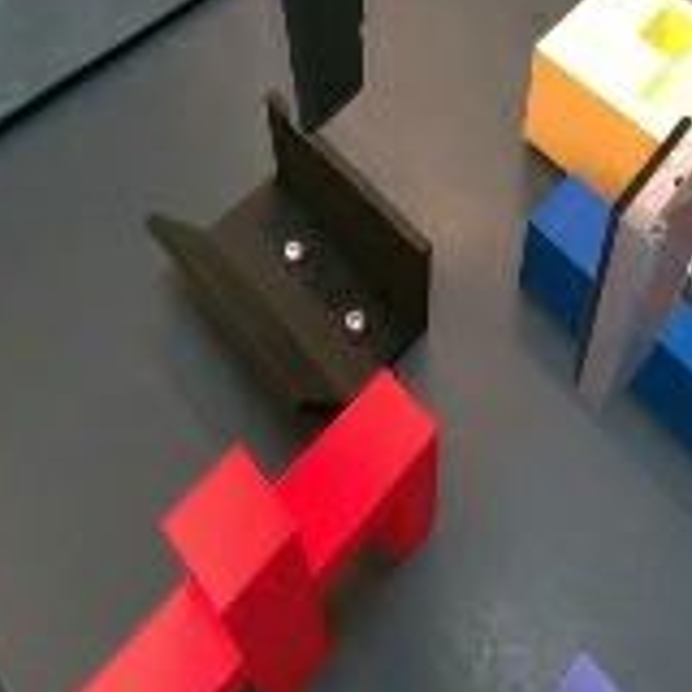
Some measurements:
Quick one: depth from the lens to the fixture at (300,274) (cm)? approximately 37.1 centimeters
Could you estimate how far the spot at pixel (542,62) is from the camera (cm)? approximately 36.7 centimeters
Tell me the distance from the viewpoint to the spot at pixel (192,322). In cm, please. approximately 36.9 centimeters
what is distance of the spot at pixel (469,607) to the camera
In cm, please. approximately 28.9 centimeters
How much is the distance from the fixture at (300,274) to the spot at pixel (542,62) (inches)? approximately 6.3 inches
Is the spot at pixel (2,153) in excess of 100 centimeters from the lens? no
